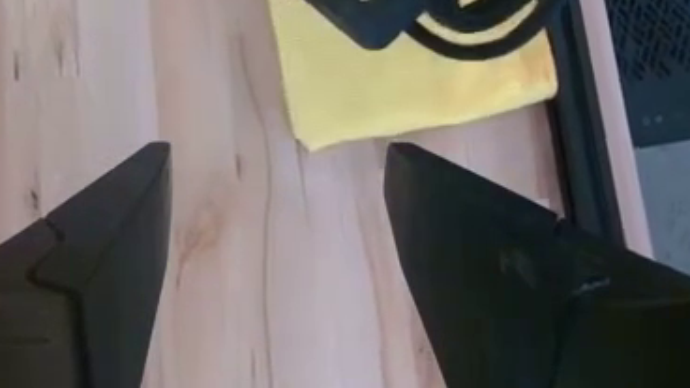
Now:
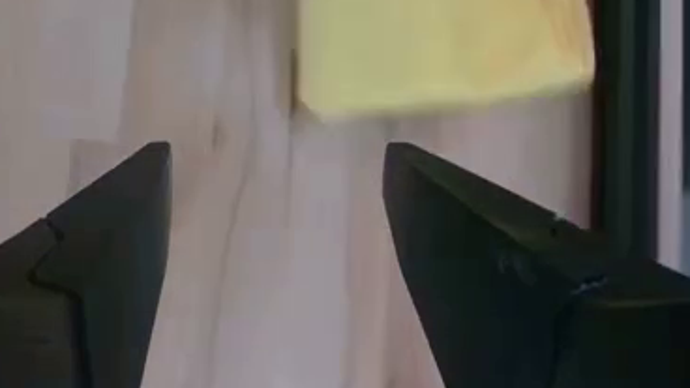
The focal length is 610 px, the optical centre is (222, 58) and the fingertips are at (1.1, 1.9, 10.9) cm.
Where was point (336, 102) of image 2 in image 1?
[328, 134]
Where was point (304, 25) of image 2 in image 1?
[287, 75]
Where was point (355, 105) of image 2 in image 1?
[345, 136]
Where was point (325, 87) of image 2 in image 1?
[315, 122]
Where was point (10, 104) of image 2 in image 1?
[70, 171]
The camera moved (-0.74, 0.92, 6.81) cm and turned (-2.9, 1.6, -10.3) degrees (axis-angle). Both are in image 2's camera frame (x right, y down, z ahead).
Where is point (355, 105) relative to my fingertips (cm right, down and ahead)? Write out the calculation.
Same point in image 1: (345, 136)
Lens distortion: small
Corrected for the turn = (345, 136) rotated by (2.9, -1.6, 10.3) degrees = (314, 124)
Shift in x = 314 - 355 = -41 px
Pixels from centre = 314 - 222 = 92 px
Depth = (focal length · move right - pixels from centre · move ahead) / shift = (610 · (-0.74) - 92 · 6.81) / (-41) = (-451.4 - 626.52) / (-41) = -1077.92 / (-41) = 26.3 cm
Right of the camera = (x - centre x) · depth / focal length = (355 - 222) · 26.3 / 610 = 5.7 cm
Down from the camera = (y - centre y) · depth / focal length = (105 - 58) · 26.3 / 610 = 2.0 cm
From the fingertips = (right, down, depth) - fingertips = (5.7, 2.0, 26.3) - (1.1, 1.9, 10.9) = (4.6, 0.1, 15.4) cm
Between the fingers? no
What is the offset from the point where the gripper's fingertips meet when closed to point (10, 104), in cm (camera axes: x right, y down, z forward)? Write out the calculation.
Same point in image 1: (70, 171)
Lens distortion: small
Corrected for the turn = (70, 171) rotated by (2.9, -1.6, 10.3) degrees = (38, 110)
Shift in x = 38 - 10 = 28 px
Pixels from centre = 38 - 222 = -184 px
Depth = (focal length · move right - pixels from centre · move ahead) / shift = (610 · (-0.74) - (-184) · 6.81) / 28 = (-451.4 - (-1253.04)) / 28 = 801.64 / 28 = 28.6 cm
Right of the camera = (x - centre x) · depth / focal length = (10 - 222) · 28.6 / 610 = -9.9 cm
Down from the camera = (y - centre y) · depth / focal length = (104 - 58) · 28.6 / 610 = 2.2 cm
From the fingertips = (right, down, depth) - fingertips = (-9.9, 2.2, 28.6) - (1.1, 1.9, 10.9) = (-11.0, 0.3, 17.7) cm
Between the fingers? no
